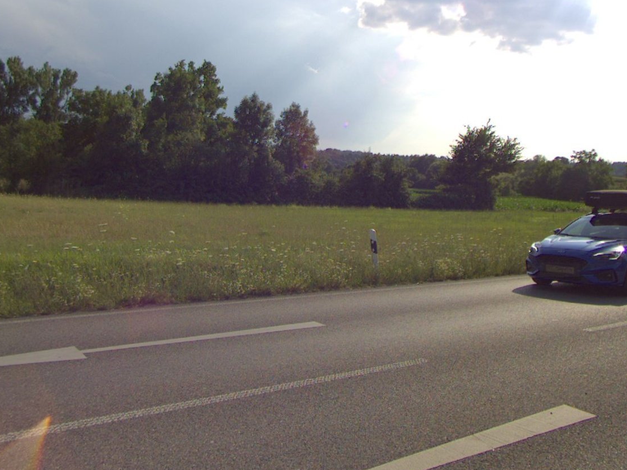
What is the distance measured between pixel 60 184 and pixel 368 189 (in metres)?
28.3

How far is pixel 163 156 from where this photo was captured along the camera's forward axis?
4563 centimetres

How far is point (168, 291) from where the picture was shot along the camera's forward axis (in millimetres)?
8513

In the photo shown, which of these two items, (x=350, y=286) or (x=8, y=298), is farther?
(x=350, y=286)

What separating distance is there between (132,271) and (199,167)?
131 feet

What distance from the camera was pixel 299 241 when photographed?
12.4m

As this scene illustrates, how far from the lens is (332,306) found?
318 inches

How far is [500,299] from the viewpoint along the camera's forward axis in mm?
9156

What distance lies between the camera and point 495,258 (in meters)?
13.8

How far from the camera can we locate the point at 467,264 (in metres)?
13.1

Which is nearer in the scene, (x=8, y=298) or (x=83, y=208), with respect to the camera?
(x=8, y=298)

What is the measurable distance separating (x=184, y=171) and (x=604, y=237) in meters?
38.5

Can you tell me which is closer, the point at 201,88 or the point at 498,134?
the point at 201,88

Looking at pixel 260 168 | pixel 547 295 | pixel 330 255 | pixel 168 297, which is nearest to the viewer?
pixel 168 297

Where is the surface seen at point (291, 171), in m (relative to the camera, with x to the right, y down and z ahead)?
(-2.07, -5.72, 51.32)

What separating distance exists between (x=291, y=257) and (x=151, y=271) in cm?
303

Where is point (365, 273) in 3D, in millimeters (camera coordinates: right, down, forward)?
(987, 716, 10939)

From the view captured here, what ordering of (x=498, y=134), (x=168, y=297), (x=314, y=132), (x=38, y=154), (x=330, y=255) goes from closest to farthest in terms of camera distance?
(x=168, y=297)
(x=330, y=255)
(x=38, y=154)
(x=314, y=132)
(x=498, y=134)

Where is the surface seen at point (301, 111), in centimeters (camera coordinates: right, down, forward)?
(-130, -1195, 5539)

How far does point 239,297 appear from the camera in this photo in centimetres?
861

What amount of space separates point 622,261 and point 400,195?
4573 centimetres

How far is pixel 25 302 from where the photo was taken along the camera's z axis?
7.32 meters

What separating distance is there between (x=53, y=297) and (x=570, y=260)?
9.47 metres
